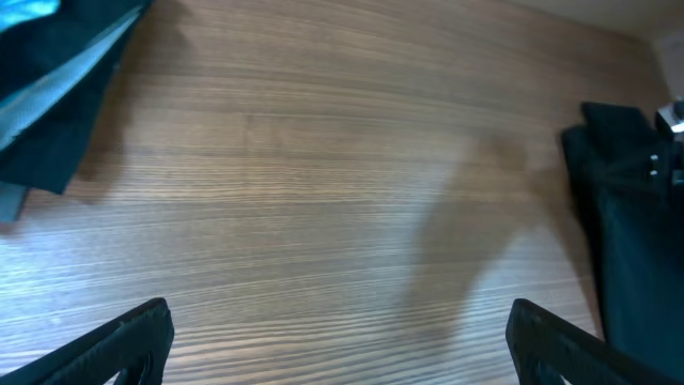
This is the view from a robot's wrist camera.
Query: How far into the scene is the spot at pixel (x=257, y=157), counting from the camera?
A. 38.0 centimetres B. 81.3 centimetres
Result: A.
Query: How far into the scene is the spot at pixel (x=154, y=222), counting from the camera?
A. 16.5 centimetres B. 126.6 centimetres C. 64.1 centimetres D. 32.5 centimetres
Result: D.
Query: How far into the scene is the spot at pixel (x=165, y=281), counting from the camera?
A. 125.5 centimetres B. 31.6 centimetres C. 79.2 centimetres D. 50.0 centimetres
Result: B.
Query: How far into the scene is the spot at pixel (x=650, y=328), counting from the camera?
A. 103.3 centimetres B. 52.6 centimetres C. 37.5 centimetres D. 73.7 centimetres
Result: B.
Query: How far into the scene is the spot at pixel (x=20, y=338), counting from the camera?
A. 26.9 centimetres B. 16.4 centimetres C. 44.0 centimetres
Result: A.
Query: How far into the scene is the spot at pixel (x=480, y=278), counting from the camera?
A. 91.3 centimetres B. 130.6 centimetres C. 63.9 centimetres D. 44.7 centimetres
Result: D.
